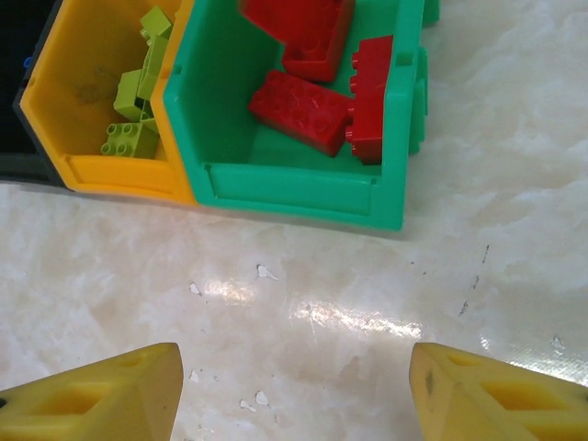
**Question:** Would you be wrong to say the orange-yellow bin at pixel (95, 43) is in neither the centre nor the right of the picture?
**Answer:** No.

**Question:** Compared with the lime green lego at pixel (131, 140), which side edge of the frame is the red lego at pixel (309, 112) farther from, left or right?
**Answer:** Left.

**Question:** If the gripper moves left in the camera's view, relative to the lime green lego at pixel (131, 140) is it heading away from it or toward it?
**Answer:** Toward it.

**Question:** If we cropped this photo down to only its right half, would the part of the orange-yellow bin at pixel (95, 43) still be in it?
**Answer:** No.

